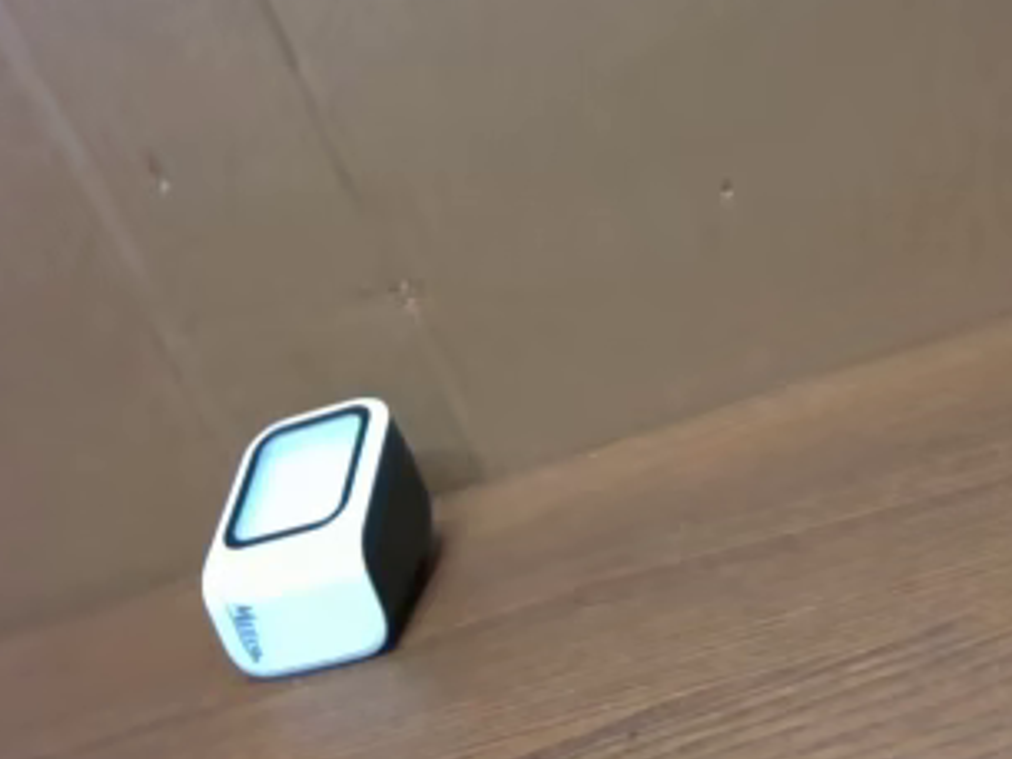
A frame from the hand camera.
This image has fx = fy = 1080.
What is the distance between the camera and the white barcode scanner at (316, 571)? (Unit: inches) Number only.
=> 19.7
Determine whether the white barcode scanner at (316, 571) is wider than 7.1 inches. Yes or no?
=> No
